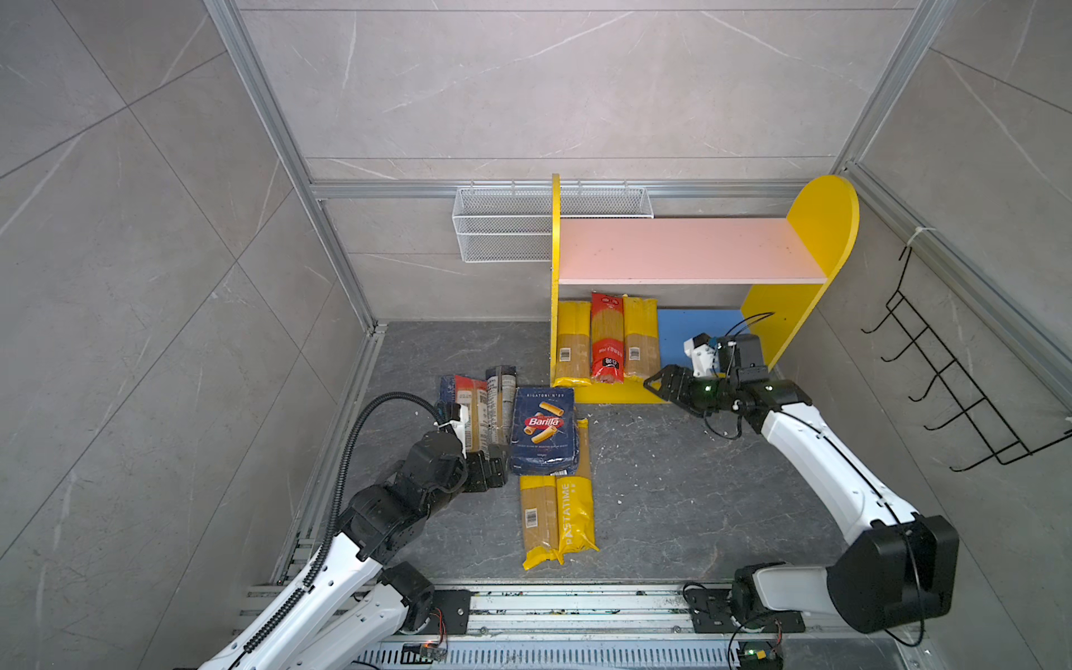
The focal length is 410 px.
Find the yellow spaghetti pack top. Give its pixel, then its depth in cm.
(573, 319), 100.0 cm
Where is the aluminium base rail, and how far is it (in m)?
(448, 625), 0.733 m
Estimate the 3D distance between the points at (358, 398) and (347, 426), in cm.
8.3
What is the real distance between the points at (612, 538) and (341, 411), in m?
0.76
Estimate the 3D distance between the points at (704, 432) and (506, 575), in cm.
56.1
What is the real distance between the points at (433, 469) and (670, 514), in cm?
56.9
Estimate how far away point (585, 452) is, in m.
0.94
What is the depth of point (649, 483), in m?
0.91
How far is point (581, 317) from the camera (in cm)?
100.8
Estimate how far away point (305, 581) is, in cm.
44.7
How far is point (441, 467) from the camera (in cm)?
53.4
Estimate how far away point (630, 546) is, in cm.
82.6
